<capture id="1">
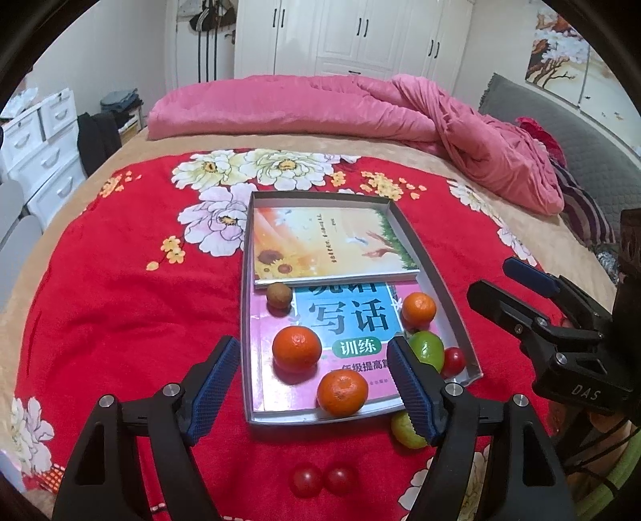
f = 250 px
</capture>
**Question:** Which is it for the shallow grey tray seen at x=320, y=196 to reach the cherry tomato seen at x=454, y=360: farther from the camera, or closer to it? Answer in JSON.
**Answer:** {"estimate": "closer"}

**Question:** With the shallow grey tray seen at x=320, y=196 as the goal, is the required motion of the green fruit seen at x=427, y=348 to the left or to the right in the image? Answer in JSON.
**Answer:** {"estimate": "left"}

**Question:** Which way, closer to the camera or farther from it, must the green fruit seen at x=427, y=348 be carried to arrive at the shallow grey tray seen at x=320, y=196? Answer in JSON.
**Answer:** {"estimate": "farther"}

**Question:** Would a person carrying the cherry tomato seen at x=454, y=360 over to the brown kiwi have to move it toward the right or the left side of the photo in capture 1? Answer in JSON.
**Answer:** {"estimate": "left"}

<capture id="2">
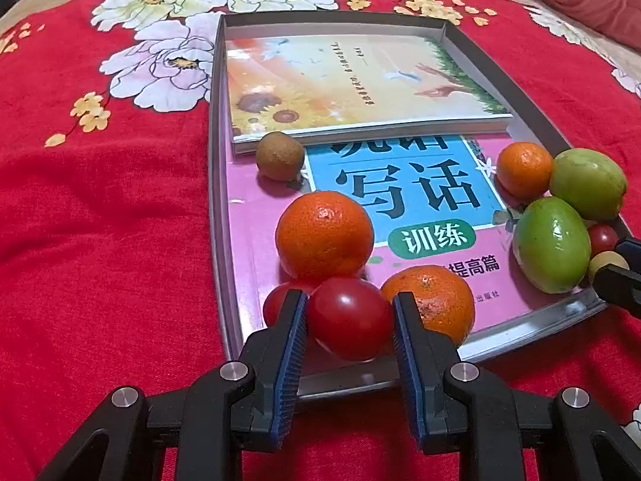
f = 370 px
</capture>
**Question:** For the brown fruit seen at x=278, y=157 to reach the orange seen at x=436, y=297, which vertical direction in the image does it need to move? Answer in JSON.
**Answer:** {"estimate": "down"}

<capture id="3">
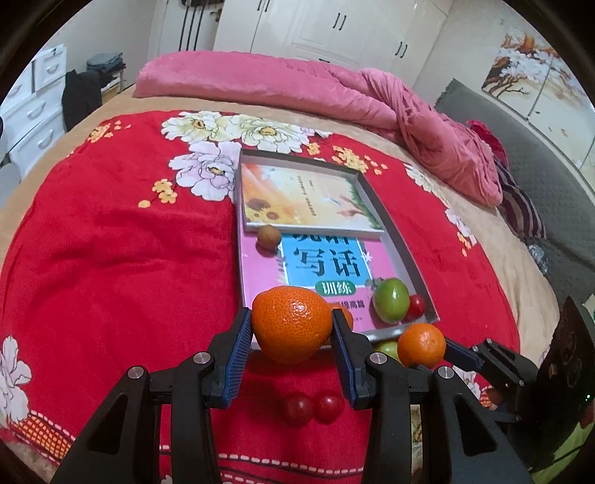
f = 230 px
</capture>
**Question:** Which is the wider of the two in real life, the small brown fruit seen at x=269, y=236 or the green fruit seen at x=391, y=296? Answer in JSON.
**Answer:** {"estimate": "green fruit"}

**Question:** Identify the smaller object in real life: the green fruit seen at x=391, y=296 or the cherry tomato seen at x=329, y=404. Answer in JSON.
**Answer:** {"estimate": "cherry tomato"}

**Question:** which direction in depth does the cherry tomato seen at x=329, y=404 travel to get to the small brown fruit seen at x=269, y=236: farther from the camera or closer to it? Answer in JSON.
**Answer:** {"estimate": "farther"}

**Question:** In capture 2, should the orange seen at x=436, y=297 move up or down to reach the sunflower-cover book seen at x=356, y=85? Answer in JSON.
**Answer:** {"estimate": "up"}

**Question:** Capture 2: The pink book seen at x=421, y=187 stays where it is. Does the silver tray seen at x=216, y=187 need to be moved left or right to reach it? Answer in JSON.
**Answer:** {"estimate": "right"}

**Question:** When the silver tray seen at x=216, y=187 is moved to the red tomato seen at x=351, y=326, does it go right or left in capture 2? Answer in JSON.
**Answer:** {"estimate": "right"}

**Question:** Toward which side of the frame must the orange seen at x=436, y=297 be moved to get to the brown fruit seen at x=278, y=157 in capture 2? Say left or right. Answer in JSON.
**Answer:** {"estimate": "left"}

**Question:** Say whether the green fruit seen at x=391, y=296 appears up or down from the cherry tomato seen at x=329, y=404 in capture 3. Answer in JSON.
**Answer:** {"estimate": "up"}

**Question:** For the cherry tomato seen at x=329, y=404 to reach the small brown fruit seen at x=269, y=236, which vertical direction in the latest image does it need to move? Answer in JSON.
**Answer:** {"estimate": "up"}

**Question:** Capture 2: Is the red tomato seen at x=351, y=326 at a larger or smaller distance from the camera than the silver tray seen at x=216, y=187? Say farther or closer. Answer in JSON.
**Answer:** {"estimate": "closer"}

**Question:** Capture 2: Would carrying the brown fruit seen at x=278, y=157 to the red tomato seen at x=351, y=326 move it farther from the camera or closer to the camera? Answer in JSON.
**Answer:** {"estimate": "closer"}

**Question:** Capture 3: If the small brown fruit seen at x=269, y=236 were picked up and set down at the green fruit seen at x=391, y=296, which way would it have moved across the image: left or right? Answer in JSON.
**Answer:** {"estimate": "right"}

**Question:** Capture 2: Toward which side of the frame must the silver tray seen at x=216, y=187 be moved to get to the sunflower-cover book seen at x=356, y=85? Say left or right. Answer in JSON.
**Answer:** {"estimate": "right"}

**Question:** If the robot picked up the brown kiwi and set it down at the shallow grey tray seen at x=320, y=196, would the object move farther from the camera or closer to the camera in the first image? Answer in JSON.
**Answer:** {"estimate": "farther"}

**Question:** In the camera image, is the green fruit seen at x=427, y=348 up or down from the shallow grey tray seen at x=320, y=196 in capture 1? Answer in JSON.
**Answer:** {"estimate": "down"}

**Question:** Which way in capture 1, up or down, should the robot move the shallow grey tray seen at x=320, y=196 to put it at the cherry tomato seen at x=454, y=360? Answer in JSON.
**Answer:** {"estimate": "down"}

